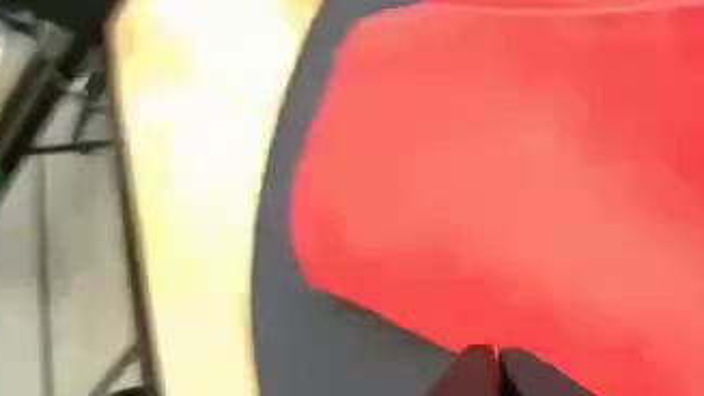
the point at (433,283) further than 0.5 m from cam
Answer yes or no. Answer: No
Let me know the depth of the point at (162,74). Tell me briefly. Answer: Relative to the camera, the point at (162,74) sits at a depth of 49.2 cm.
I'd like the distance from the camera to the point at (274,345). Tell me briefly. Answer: From the viewpoint of this photo, the point at (274,345) is 30.3 cm away.
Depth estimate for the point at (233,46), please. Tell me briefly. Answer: Looking through the camera, the point at (233,46) is about 42.6 cm away.
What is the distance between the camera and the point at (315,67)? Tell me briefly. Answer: In camera coordinates, the point at (315,67) has a depth of 34.9 cm.
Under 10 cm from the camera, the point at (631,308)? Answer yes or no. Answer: No
